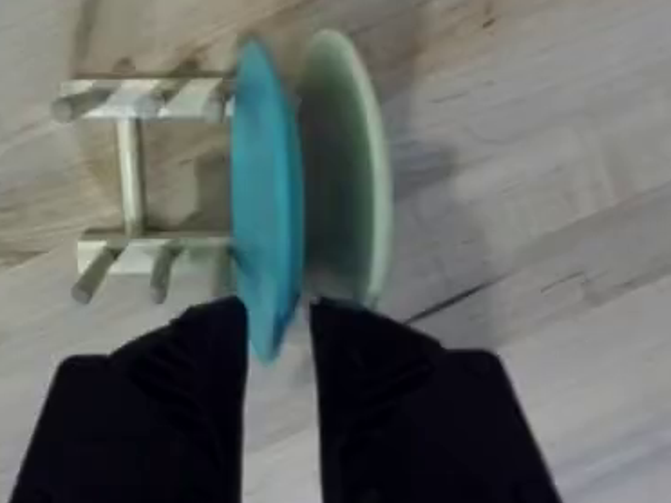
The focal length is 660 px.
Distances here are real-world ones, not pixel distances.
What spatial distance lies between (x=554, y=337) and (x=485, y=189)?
0.282 ft

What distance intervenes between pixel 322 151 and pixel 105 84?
0.328 ft

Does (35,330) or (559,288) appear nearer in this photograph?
(35,330)

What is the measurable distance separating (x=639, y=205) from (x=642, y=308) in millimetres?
53

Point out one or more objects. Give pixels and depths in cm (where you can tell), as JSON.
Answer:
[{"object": "teal plate", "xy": [264, 194]}, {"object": "dish rack", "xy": [140, 178], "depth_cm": 28.2}]

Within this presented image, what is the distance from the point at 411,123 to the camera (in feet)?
0.989

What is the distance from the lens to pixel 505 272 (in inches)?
12.90

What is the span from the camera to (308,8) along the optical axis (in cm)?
28.2

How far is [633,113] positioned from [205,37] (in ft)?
0.642

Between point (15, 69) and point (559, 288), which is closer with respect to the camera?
point (15, 69)

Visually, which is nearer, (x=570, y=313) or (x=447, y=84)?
(x=447, y=84)

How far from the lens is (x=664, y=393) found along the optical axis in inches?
14.15

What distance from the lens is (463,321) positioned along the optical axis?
331mm

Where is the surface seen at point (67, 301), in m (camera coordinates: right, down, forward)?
(-0.125, 0.023, 0.298)

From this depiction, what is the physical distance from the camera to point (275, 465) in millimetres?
337

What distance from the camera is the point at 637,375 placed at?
35.4 centimetres

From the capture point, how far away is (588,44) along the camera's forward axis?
0.999ft

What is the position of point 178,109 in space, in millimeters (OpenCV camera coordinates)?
(-65, -58, 267)
